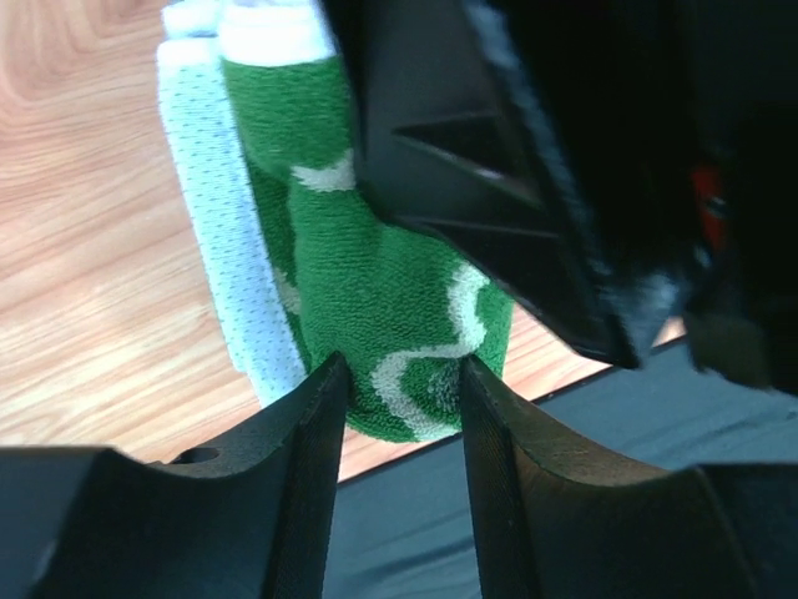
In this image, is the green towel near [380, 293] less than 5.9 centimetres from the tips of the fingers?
yes
